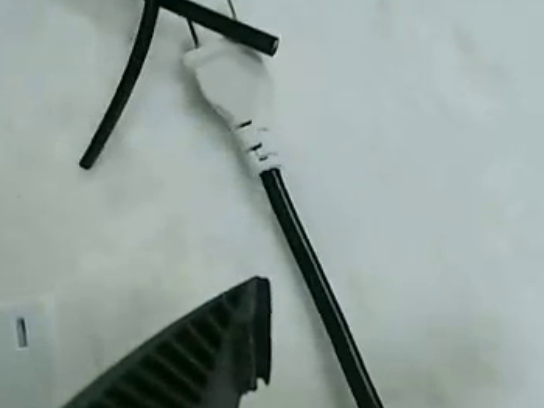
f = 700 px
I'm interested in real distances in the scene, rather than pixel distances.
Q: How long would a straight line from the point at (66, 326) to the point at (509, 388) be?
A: It's about 113 millimeters.
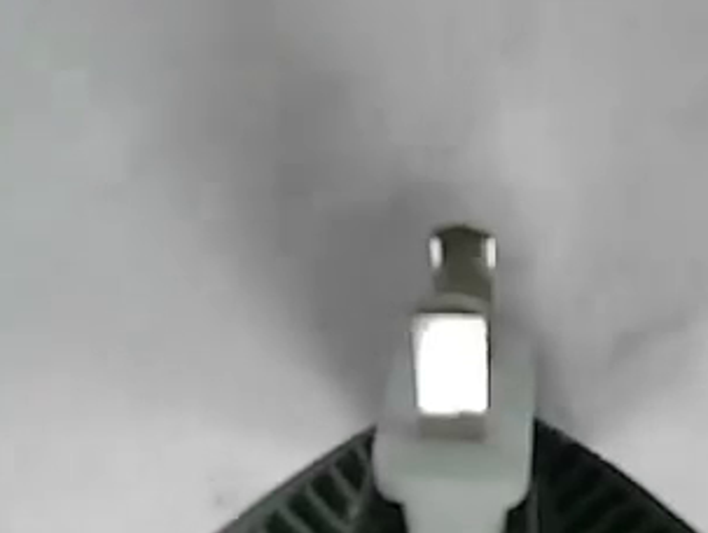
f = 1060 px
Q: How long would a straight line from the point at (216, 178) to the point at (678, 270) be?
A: It's about 49 millimeters.
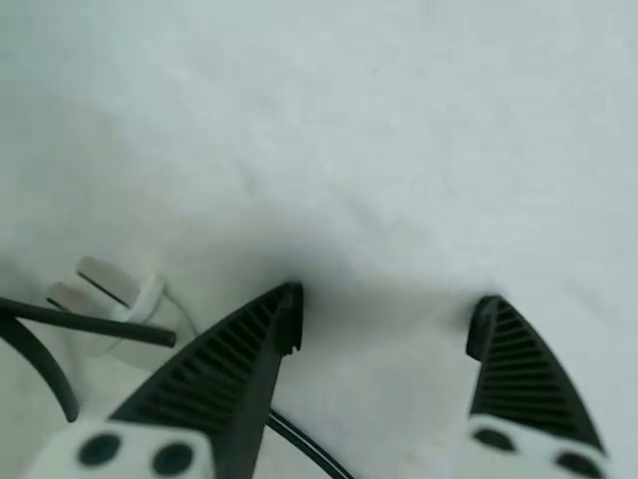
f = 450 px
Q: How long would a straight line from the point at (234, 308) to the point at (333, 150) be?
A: It's about 65 millimeters.
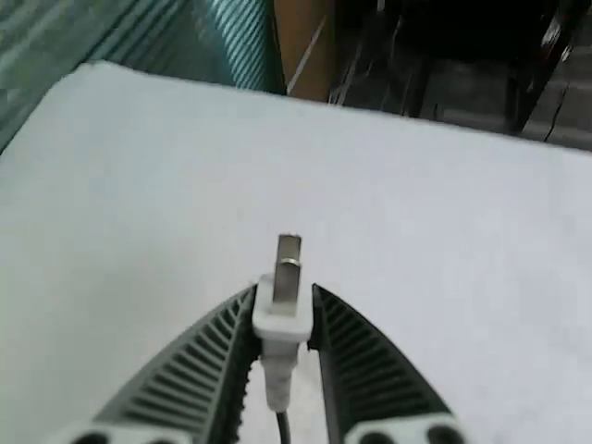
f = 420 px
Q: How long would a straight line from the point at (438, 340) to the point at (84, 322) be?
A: It's about 270 millimeters.
